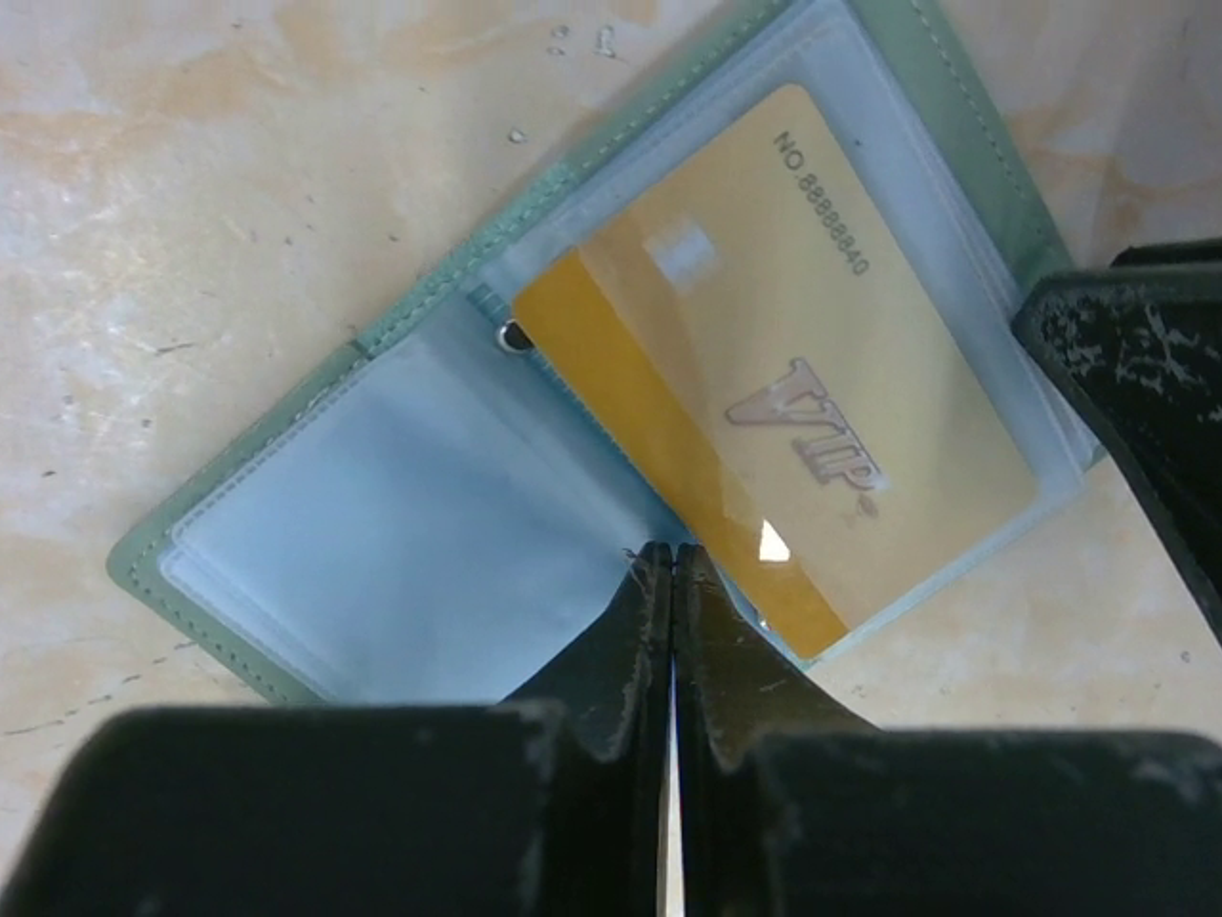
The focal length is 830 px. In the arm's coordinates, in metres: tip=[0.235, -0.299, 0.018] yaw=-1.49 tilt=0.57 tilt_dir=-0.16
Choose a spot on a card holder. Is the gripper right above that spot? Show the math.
Card holder: at (388, 549)
Going straight down, the gripper lands at: (670, 552)
Offset right in the image: about -0.050 m
Offset up in the image: about 0.005 m
Image right, in the arm's axes = (cos(yaw), sin(yaw)) = (cos(-1.49), sin(-1.49)) = (0.081, -0.997)
Image up, in the arm's axes = (-sin(yaw), cos(yaw)) = (0.997, 0.081)
Move = offset right * image right + offset up * image up = -0.050 * (0.081, -0.997) + 0.005 * (0.997, 0.081) = (0.001, 0.050) m
Goal = tip + move = (0.235, -0.299) + (0.001, 0.050) = (0.236, -0.249) m
Distance to move = sqrt(0.001^2 + 0.050^2) = 0.050 m
Lined up (within 0.02 m)? 0.050 >= 0.02, so no
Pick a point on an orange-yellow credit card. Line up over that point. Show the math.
Orange-yellow credit card: at (736, 325)
Going straight down, the gripper lands at: (670, 552)
Offset right in the image: about 0.011 m
Offset up in the image: about 0.044 m
Image right, in the arm's axes = (cos(yaw), sin(yaw)) = (cos(-1.49), sin(-1.49)) = (0.081, -0.997)
Image up, in the arm's axes = (-sin(yaw), cos(yaw)) = (0.997, 0.081)
Move = offset right * image right + offset up * image up = 0.011 * (0.081, -0.997) + 0.044 * (0.997, 0.081) = (0.045, -0.007) m
Goal = tip + move = (0.235, -0.299) + (0.045, -0.007) = (0.280, -0.306) m
Distance to move = sqrt(0.045^2 + (-0.007)^2) = 0.046 m
Lined up before moving (within 0.02 m)? 0.046 >= 0.02, so no
